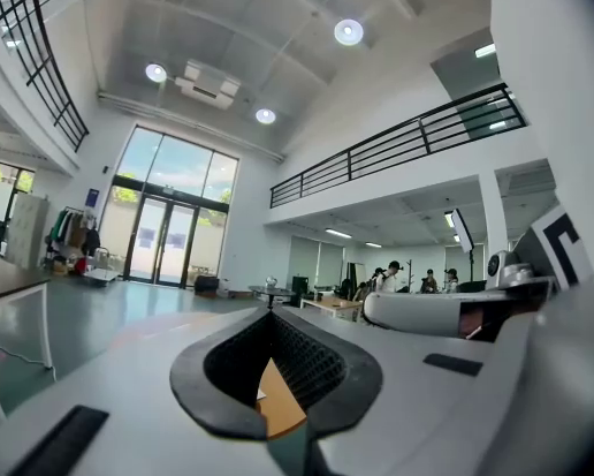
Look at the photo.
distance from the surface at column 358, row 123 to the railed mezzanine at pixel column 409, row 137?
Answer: 110 centimeters
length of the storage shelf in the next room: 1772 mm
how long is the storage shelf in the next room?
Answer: 1772 mm
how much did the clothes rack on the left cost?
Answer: can't tell from a photo
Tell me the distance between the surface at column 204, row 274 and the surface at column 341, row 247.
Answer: 512 centimeters
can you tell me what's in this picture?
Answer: it's a wide-angle view from a gripper of a bright, high-ceilinged workspace with tall glass doors, black-railed upper levels, clothes on a rack and a few people in the background.
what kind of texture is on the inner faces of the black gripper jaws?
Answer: a fine grid-like texture
